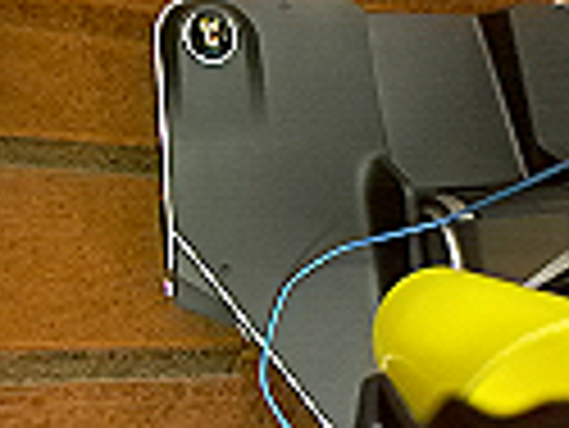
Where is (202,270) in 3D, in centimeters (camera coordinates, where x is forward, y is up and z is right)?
(39.2, -5.3, -7.5)

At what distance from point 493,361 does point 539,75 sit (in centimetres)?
51.2

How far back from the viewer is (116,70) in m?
0.686

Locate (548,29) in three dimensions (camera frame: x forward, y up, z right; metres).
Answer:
(0.505, 0.238, 0.340)

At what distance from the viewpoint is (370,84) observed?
1.469ft

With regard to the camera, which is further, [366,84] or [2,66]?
[2,66]

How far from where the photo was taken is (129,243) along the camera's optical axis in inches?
26.57

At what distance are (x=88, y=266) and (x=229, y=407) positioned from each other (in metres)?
0.320

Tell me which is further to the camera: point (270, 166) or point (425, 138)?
point (425, 138)

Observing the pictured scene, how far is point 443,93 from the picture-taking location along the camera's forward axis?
497 millimetres

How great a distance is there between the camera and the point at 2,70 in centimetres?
66.1

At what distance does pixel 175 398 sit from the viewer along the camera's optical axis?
0.679 meters

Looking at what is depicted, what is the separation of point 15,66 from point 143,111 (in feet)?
0.629

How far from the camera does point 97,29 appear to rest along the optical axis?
2.246 ft

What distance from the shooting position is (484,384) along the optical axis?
15.0 cm

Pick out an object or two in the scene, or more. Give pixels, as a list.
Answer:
- yellow bowl (539, 343)

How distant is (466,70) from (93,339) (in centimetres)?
66.6

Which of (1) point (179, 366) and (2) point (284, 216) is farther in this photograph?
(1) point (179, 366)
